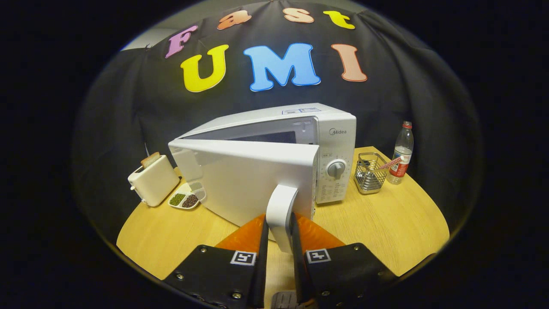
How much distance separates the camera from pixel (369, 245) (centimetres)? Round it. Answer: Around 19 centimetres.
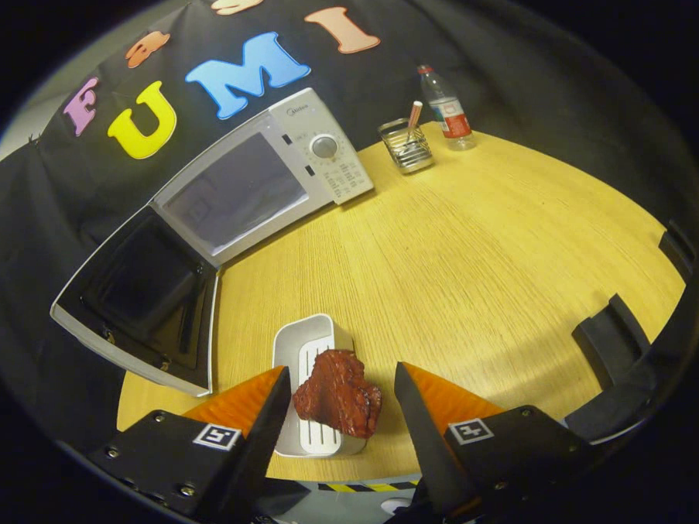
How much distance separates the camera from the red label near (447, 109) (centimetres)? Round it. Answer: Around 35 centimetres.
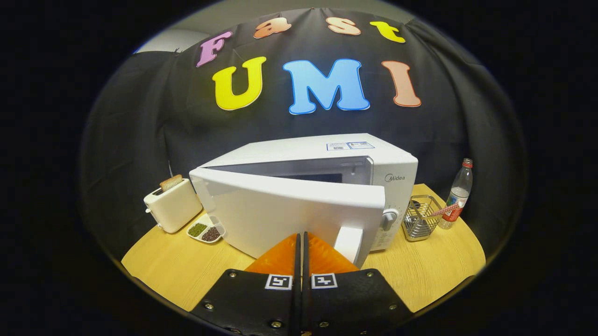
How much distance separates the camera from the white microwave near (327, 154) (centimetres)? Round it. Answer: Around 22 centimetres.
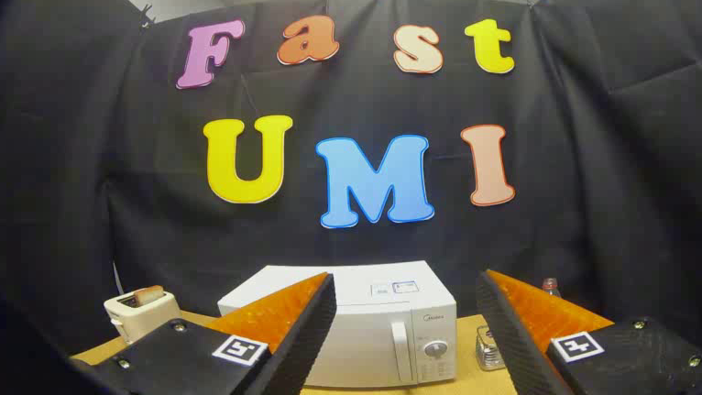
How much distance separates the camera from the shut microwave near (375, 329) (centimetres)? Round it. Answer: Around 42 centimetres.
